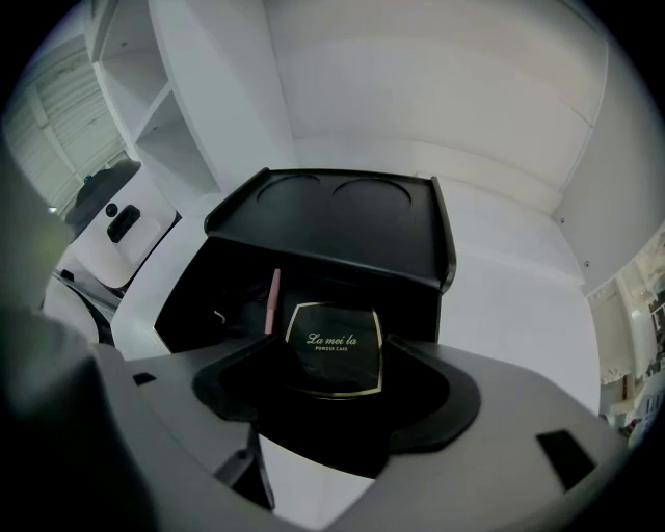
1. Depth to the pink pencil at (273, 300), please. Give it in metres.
The pink pencil at (273, 300) sits about 0.155 m away.
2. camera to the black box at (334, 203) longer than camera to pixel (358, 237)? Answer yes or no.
yes
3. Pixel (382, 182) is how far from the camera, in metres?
Close to 0.167 m.
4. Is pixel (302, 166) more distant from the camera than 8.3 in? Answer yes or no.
yes
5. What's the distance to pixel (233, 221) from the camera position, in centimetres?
15.8 cm.
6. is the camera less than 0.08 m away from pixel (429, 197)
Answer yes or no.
no
